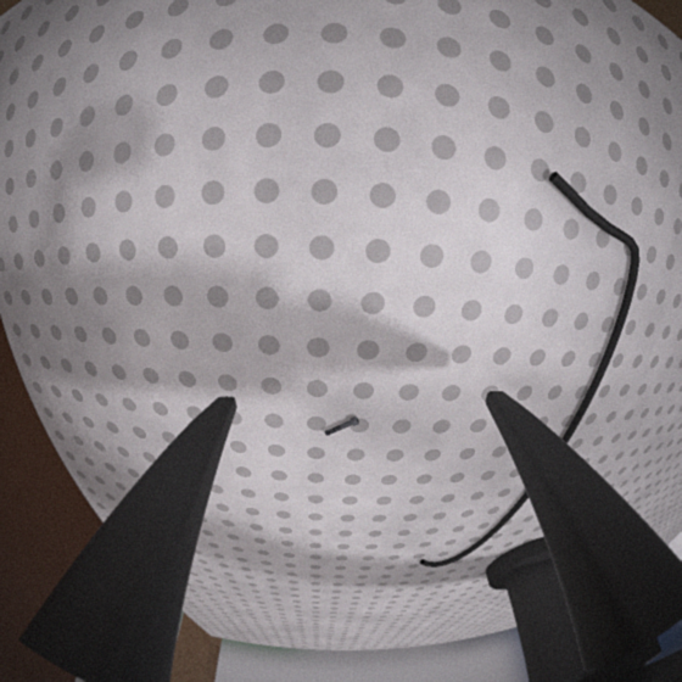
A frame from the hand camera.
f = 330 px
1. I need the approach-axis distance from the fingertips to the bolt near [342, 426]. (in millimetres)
23 mm
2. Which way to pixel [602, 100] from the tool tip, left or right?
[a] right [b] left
[a] right
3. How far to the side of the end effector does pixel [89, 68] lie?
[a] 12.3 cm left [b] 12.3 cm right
[a] 12.3 cm left
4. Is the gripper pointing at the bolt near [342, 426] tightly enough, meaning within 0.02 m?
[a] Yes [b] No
[b] No
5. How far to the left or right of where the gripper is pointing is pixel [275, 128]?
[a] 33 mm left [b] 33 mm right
[a] 33 mm left
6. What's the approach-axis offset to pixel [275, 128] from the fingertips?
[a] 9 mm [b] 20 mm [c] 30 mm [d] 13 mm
[c] 30 mm
